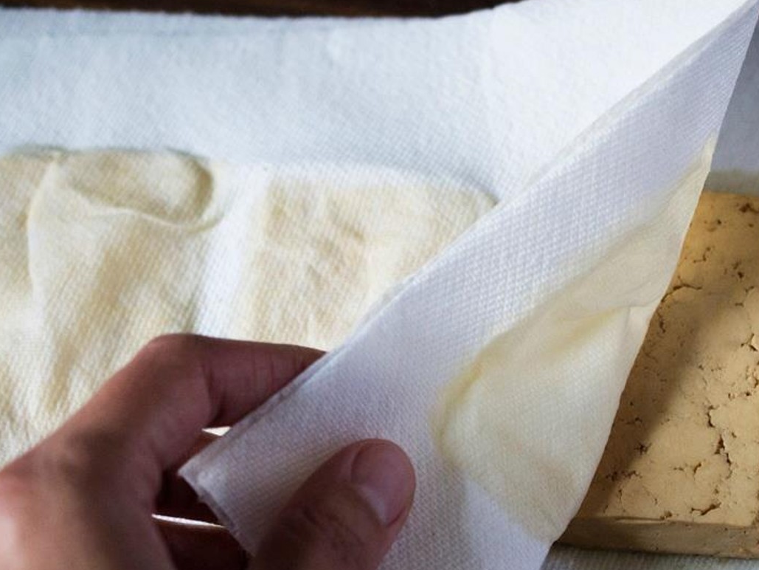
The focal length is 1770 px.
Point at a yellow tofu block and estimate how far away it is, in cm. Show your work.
Pixel: (697, 398)
Edge pixels: (659, 551), (749, 198)
Apparent span = √((749 − 659)² + (551 − 198)²) = 364 px
True span ≈ 12.9 cm
Depth = focal length × true span ÷ apparent span = 1770 × 12.9 ÷ 364 = 62.7 cm
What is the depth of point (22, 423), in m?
0.648
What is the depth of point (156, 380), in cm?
52.5
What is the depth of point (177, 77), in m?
0.767
